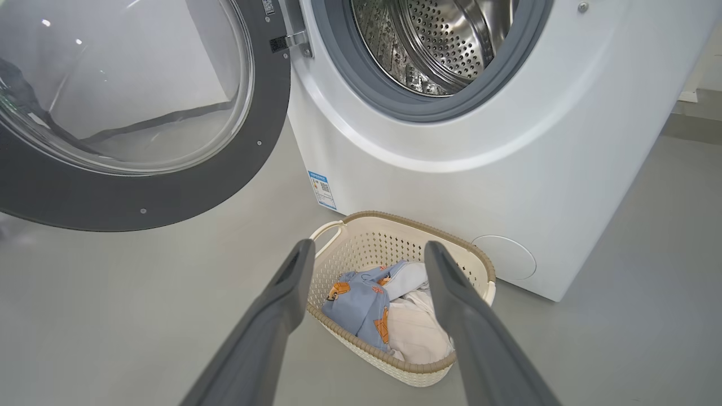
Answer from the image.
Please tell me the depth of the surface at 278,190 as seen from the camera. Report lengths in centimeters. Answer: 85.6 centimeters
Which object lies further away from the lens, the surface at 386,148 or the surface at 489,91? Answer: the surface at 386,148
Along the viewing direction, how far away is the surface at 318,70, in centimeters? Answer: 47.9 centimeters
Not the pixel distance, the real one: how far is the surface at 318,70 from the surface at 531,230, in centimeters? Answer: 42.0 centimeters
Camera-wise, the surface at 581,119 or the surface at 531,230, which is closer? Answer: the surface at 581,119
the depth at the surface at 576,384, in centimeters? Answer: 37.2 centimeters
